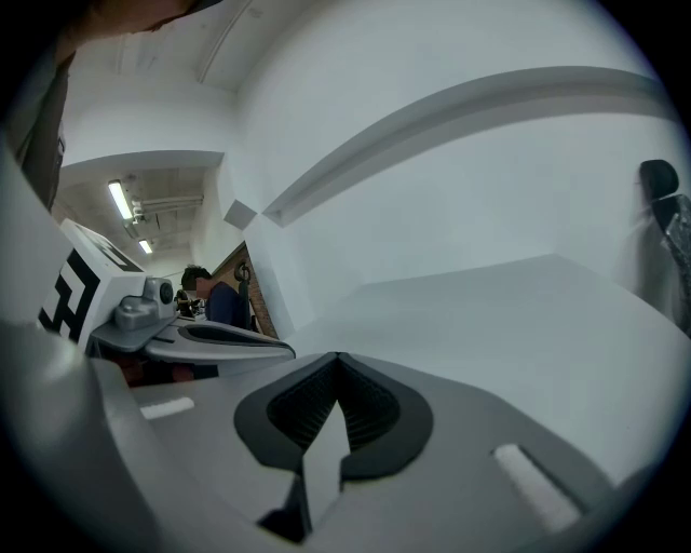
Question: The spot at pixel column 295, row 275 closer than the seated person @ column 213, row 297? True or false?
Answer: False.

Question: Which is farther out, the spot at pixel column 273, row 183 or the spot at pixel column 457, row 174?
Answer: The spot at pixel column 273, row 183.

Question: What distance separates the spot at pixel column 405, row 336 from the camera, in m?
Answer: Roughly 0.370 meters.

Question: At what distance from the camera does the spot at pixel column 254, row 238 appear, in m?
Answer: Roughly 1.281 meters.

